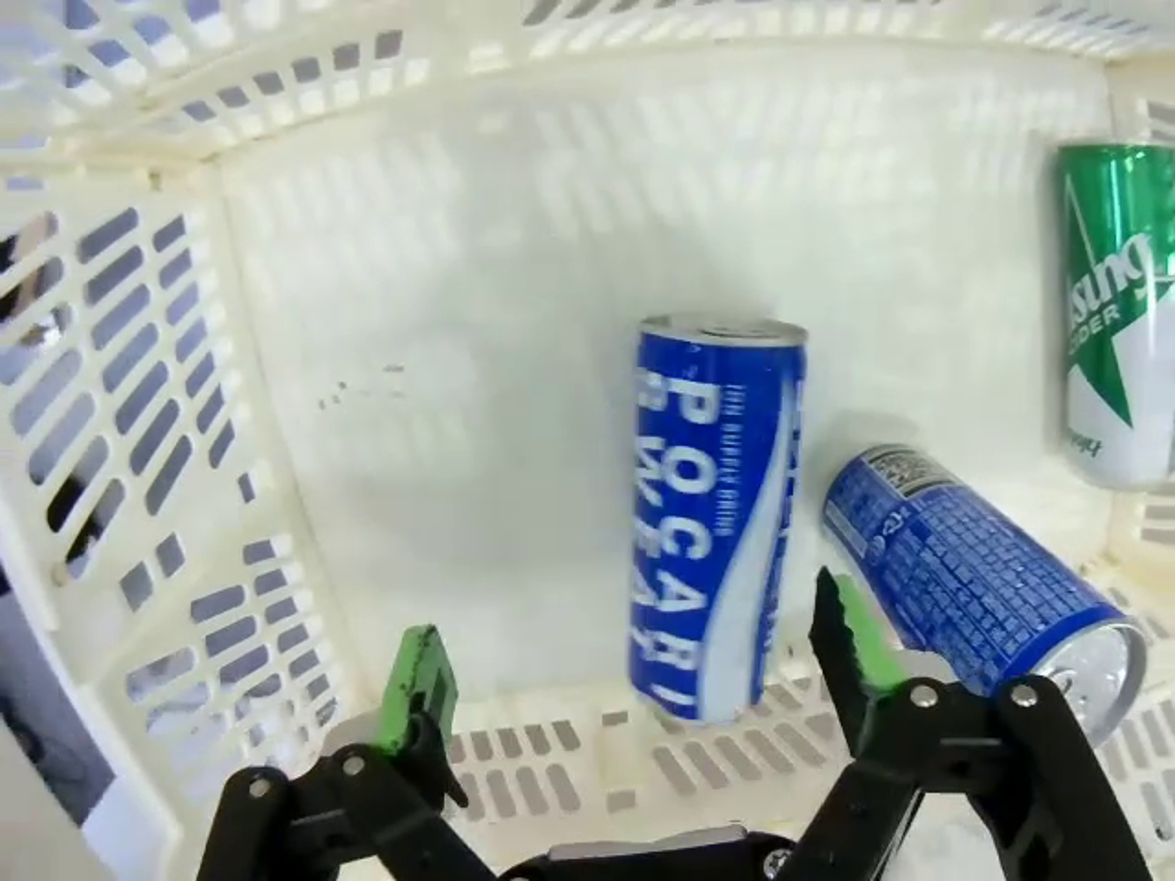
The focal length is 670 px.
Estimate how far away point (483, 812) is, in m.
0.208
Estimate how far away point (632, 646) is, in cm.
21.7
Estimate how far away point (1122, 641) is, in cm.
12.0
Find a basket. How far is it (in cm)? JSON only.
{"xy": [344, 248], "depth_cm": 21.2}
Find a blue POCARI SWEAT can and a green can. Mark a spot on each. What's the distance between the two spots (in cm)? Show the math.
Blue POCARI SWEAT can: pixel (720, 384), depth ≈ 17.6 cm
Green can: pixel (1115, 188), depth ≈ 16.7 cm
Difference across the image ≈ 16.7 cm
Depth difference = 17.6 − 16.7 = 0.9 cm
Total distance = √(difference across the image² + depth difference²) = √(16.7² + 0.9²) = 16.7 cm
